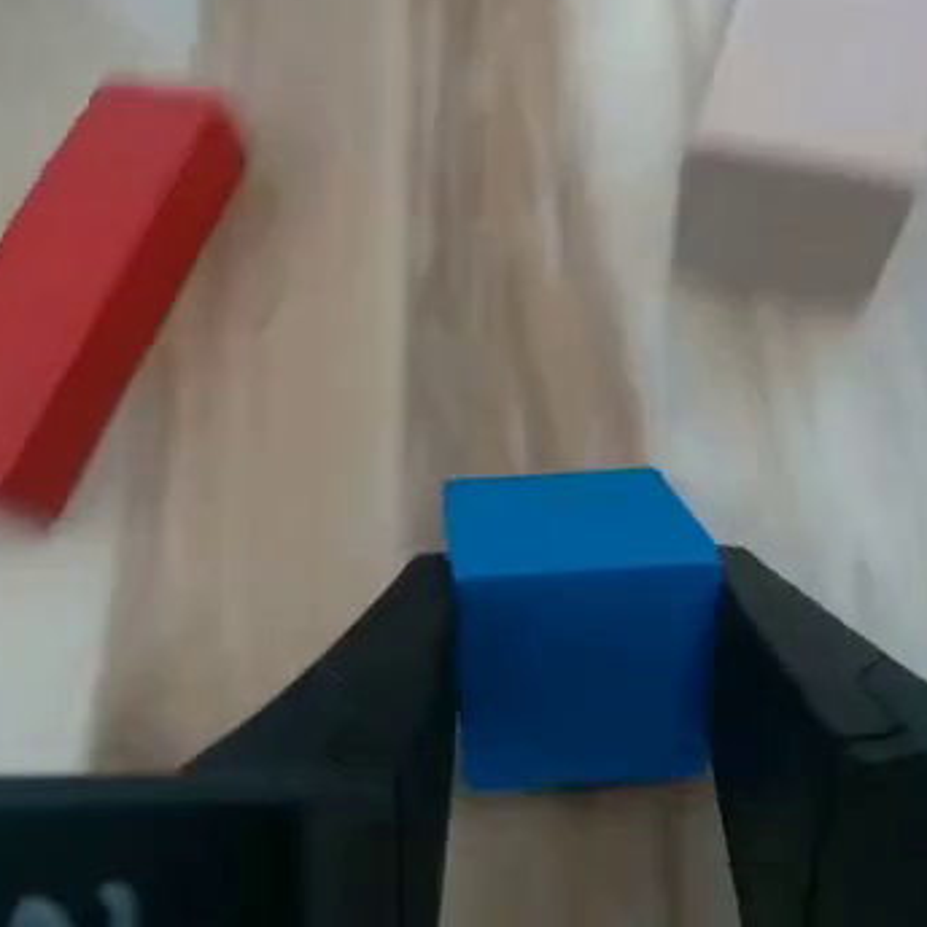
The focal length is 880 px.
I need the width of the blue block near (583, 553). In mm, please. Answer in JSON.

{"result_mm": 26}

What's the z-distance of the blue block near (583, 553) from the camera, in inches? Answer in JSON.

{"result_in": 3}

